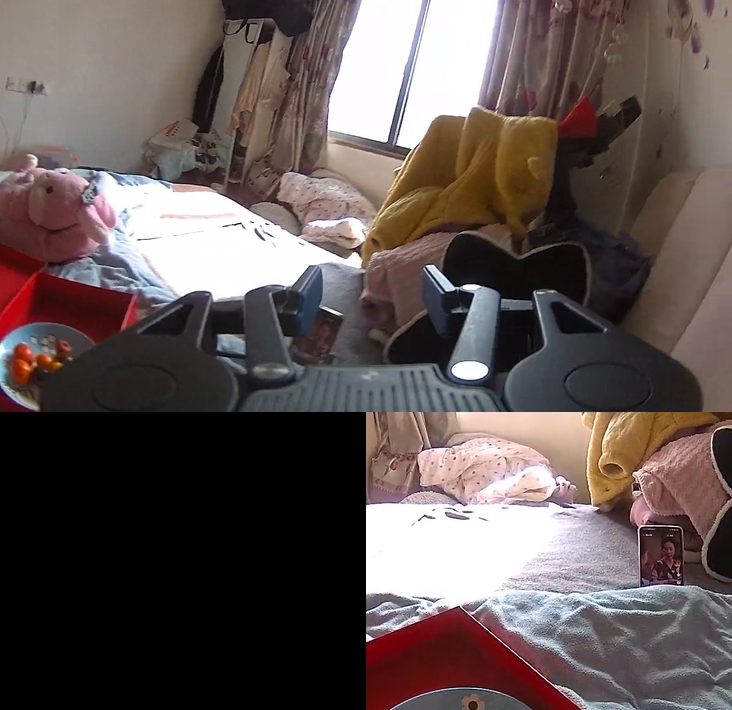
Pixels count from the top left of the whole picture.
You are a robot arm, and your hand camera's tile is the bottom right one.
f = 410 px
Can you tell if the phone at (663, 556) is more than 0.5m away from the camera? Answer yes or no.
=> yes
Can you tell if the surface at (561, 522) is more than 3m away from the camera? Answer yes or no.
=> no
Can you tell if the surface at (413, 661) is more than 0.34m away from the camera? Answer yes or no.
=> yes
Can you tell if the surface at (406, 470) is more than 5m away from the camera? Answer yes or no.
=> no
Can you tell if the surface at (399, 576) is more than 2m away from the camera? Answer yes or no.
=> no
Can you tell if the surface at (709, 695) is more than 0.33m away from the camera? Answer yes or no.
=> yes
